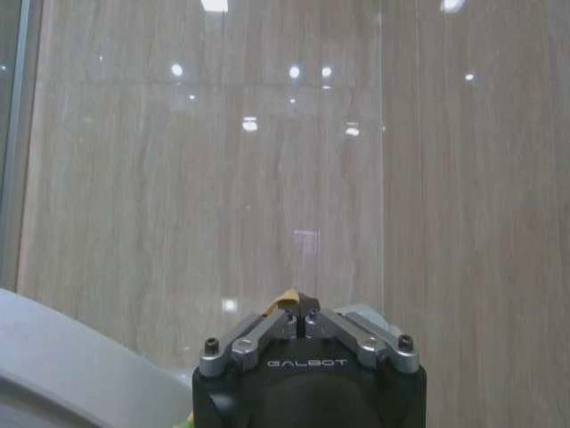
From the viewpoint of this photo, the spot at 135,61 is 812 mm away.
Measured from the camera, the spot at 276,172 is 776 mm away.
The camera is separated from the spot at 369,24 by 798 mm.
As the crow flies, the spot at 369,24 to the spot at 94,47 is 791 mm.
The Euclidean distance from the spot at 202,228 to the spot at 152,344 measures 262 mm.
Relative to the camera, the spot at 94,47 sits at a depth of 819 mm.
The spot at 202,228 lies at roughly 767 mm from the camera.
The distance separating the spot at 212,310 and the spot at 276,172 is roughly 323 mm.
